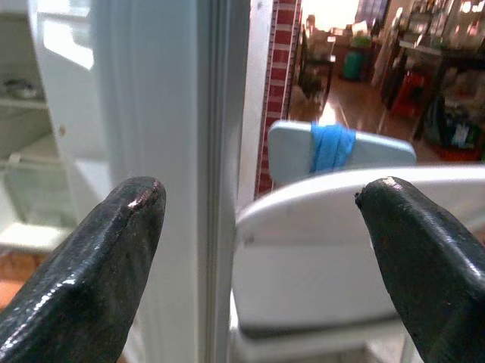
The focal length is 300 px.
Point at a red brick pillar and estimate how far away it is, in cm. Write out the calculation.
Location: (278, 58)
Opposite edges: (265, 97), (289, 99)
Span in the image = √((289 − 265)² + (99 − 97)²) = 24 px
Physical span ≈ 7.4 cm
Distance from the camera = focal length × physical span ÷ span in the image = 300 × 7.4 ÷ 24 = 92.5 cm
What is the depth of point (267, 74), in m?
0.91
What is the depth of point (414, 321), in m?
0.07
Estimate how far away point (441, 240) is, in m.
0.07
